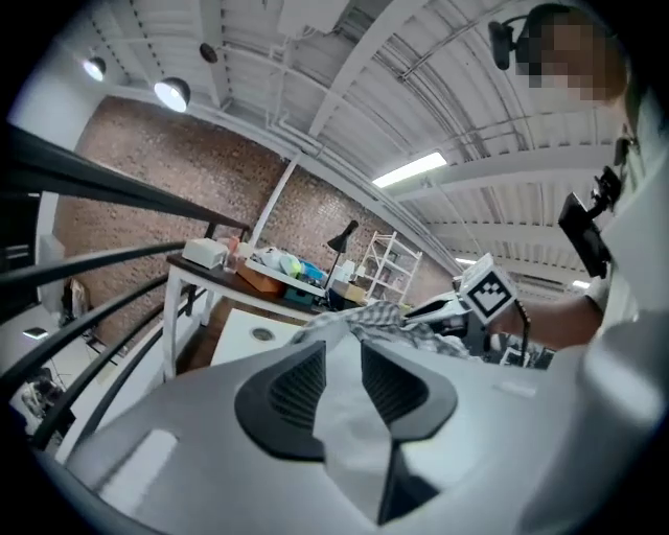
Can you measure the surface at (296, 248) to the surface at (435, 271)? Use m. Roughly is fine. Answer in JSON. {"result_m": 4.21}
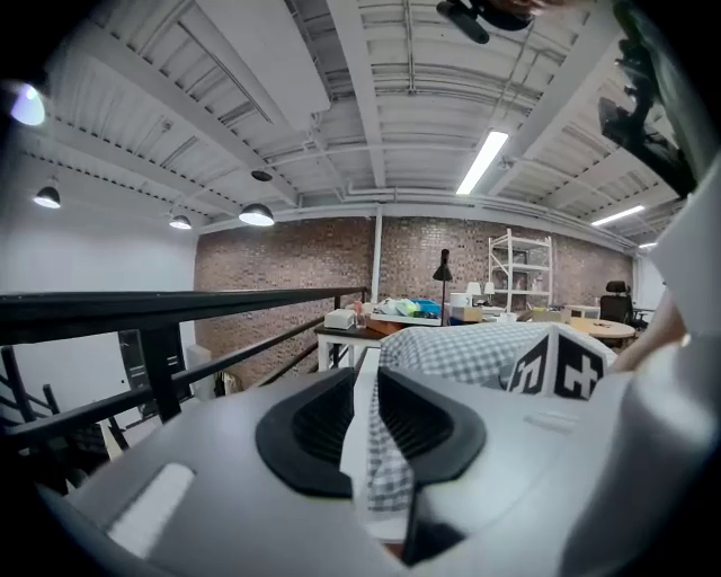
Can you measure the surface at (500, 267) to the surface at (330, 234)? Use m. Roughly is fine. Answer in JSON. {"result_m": 3.29}
